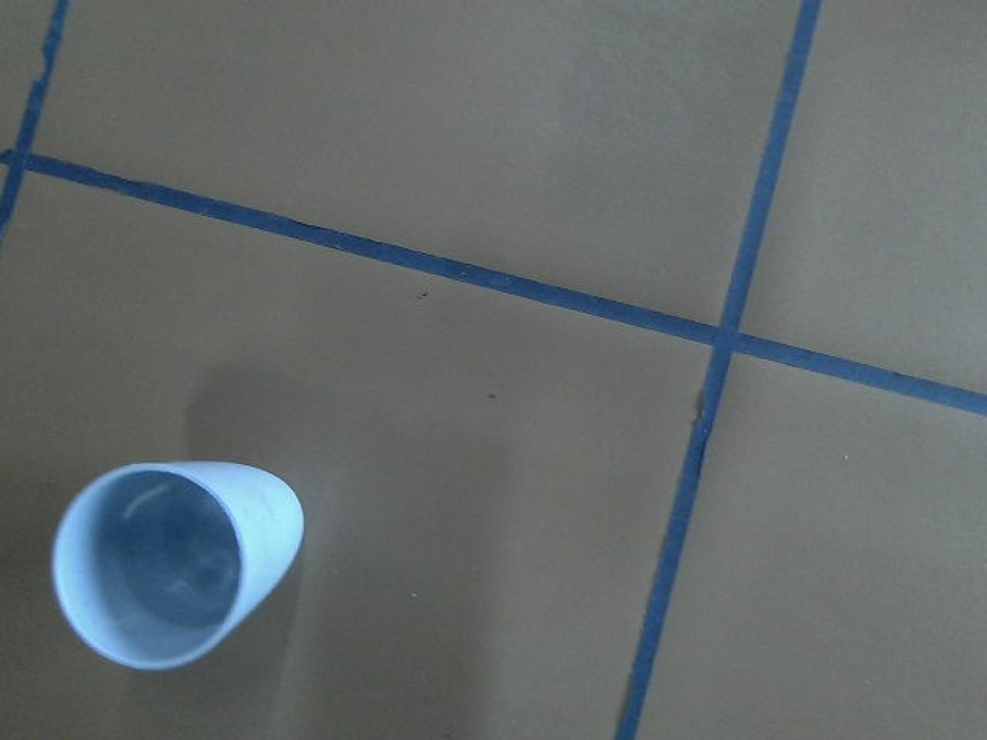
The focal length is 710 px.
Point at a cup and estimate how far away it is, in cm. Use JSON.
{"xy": [170, 551], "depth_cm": 35.3}
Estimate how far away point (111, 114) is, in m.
0.398
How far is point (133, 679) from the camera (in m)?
0.383
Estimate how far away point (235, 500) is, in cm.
28.8
